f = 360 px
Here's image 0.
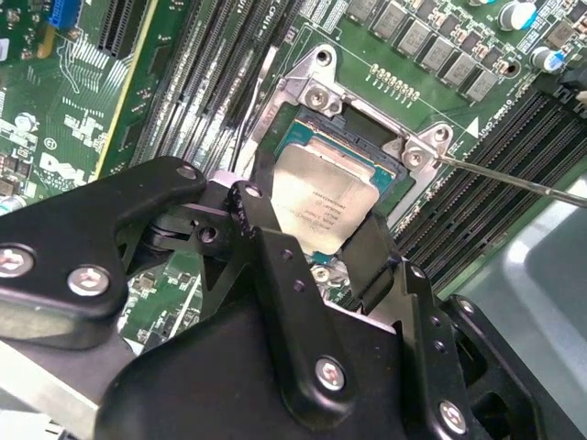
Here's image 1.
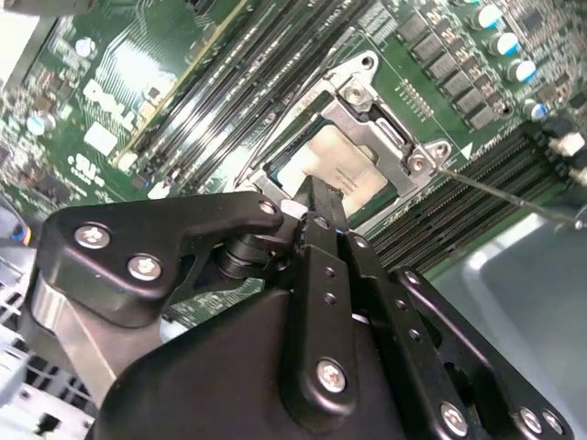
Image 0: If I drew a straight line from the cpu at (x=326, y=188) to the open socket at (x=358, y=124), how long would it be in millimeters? 29 mm.
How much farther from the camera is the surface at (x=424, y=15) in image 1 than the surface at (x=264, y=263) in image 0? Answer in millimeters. 67 mm.
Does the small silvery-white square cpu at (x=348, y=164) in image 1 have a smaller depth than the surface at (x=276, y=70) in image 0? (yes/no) No.
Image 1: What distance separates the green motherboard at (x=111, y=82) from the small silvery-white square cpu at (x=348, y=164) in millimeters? 118 mm.
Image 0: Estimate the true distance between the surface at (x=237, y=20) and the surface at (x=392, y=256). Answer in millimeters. 101 mm.
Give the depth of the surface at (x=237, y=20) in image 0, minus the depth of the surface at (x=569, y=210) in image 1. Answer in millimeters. -53 mm.
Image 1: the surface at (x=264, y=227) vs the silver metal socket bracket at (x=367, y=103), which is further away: The silver metal socket bracket at (x=367, y=103).
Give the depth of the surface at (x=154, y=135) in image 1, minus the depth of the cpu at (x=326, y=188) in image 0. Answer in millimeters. 25 mm.
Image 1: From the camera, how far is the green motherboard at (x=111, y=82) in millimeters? 169 mm.
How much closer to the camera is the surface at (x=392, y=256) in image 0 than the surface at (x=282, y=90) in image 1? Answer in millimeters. 36 mm.
